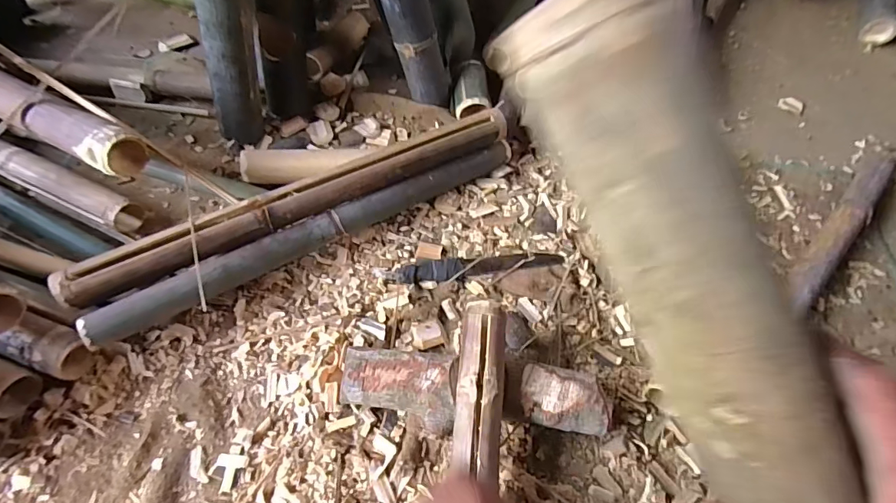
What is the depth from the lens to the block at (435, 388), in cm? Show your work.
Edges: (340, 387), (609, 406)
Actual size across the line of sight ≈ 33.9 cm
Apparent size = √((609 - 340)² + (406 - 387)²) = 270 px
Focal length ≈ 450 px
Depth = focal length · actual size / apparent size = 450 · 33.9 / 270 = 56.5 cm
